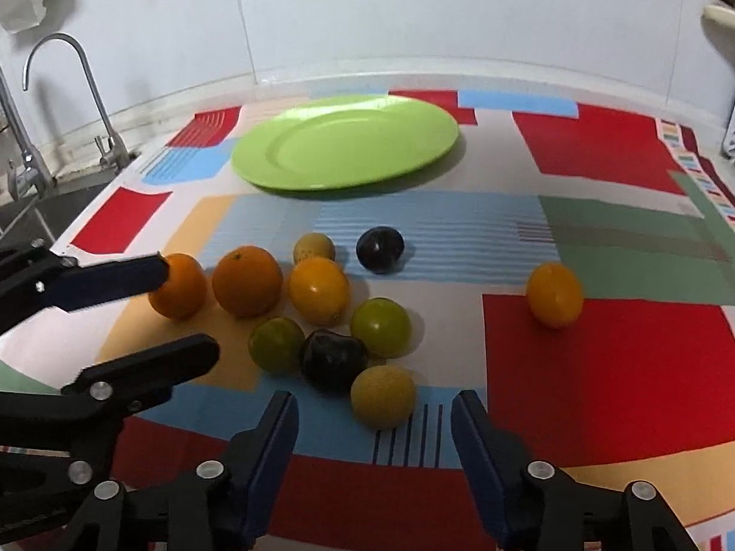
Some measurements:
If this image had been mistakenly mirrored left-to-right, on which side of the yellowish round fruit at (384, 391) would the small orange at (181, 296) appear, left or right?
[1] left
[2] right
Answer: [2] right
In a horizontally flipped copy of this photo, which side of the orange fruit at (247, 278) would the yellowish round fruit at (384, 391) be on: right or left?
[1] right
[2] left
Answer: [2] left
